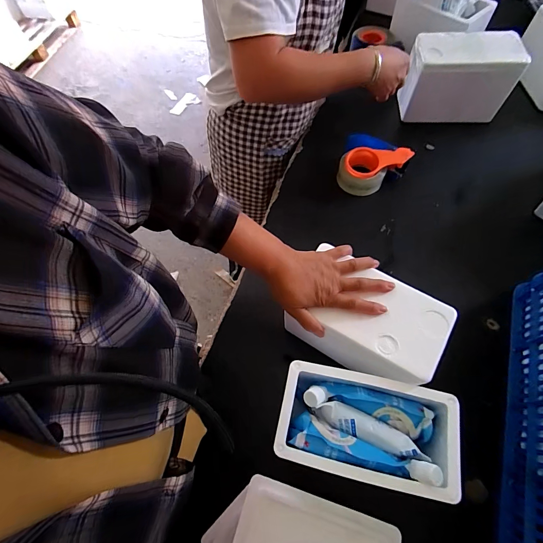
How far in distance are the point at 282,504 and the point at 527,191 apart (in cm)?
80.8

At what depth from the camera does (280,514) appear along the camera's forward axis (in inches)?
17.30

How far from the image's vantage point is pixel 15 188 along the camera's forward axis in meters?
0.18

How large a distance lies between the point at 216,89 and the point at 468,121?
2.083 feet

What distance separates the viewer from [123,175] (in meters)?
0.30

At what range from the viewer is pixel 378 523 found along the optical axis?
44.8 centimetres

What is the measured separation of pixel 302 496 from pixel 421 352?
26.8 cm

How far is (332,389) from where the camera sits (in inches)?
18.06

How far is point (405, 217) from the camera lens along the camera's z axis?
0.73 m

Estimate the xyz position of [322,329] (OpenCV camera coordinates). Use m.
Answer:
(0.074, 0.086, 0.468)

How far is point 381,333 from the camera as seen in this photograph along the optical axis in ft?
1.50

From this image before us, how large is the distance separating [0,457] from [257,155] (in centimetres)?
78.1

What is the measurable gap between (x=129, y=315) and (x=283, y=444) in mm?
285

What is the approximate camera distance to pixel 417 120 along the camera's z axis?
85.5 centimetres

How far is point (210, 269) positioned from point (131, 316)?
1363mm

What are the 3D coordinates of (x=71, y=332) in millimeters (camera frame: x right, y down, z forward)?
(-126, 39, 194)

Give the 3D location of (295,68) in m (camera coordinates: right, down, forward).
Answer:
(0.039, -0.343, 0.555)

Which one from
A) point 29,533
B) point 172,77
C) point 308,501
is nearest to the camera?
point 29,533

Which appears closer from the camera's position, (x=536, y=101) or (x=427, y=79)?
(x=427, y=79)

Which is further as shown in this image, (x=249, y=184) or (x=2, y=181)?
(x=249, y=184)

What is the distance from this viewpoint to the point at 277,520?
1.431 feet

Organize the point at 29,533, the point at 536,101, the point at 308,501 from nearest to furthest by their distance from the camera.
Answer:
the point at 29,533 → the point at 308,501 → the point at 536,101

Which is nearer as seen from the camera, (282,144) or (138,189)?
(138,189)
